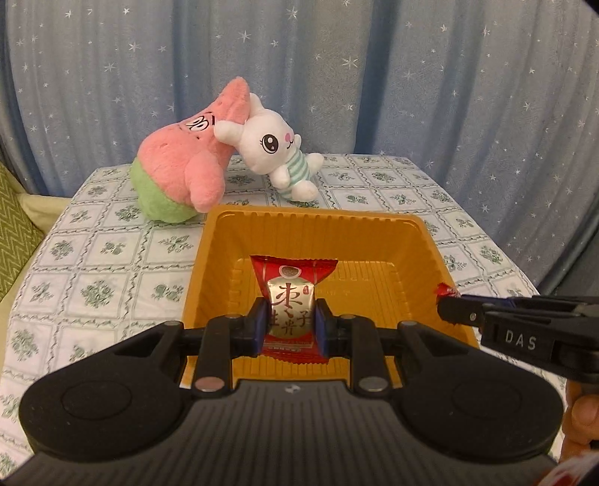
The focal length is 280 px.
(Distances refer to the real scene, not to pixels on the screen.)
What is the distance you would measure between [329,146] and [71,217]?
574 millimetres

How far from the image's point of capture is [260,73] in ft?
1.940

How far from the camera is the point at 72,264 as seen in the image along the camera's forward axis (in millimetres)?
311

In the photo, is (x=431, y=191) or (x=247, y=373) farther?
(x=431, y=191)

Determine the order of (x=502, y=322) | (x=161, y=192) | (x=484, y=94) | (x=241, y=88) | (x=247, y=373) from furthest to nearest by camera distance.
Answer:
(x=484, y=94) > (x=241, y=88) > (x=161, y=192) > (x=247, y=373) > (x=502, y=322)

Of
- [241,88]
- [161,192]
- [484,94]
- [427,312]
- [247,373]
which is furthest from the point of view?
[484,94]

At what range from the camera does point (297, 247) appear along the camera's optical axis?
13.74 inches

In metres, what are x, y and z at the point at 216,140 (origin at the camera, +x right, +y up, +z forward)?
(-0.109, 0.141, 0.379)

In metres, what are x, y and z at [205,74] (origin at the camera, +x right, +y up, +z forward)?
(-0.225, 0.426, 0.619)

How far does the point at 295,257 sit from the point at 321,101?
40.5 centimetres

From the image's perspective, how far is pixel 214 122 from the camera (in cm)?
38.2

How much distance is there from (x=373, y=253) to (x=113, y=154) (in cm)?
79.7

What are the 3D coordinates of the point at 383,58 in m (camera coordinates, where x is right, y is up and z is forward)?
(0.225, 0.441, 0.560)

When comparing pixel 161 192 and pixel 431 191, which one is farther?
pixel 431 191

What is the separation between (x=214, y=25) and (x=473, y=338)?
29.11 inches

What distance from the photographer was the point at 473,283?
350 mm

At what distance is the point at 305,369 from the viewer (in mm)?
247

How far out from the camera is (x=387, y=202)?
19.32 inches

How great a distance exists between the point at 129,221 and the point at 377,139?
2.038ft

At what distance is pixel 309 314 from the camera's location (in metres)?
0.134

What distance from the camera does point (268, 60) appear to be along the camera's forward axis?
57.4cm

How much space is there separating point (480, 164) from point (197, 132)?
0.790 m
